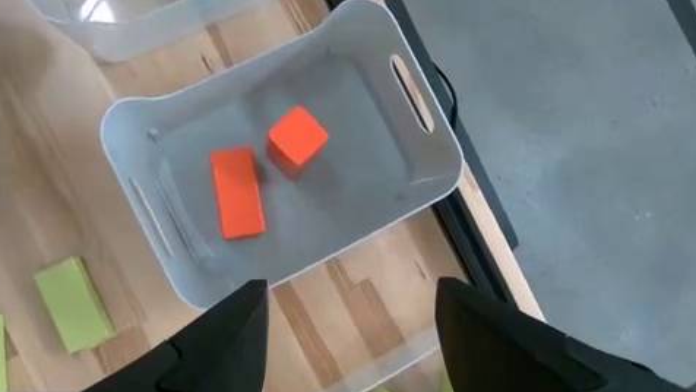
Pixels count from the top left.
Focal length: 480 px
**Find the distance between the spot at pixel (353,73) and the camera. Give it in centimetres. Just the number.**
38.5

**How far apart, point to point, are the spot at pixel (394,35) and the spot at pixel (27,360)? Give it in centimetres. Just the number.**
34.5

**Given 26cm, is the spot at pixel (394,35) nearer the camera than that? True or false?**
False

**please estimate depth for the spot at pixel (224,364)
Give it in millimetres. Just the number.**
69

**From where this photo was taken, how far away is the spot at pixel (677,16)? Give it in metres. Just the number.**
1.564

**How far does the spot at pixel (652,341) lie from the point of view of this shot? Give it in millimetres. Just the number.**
1396

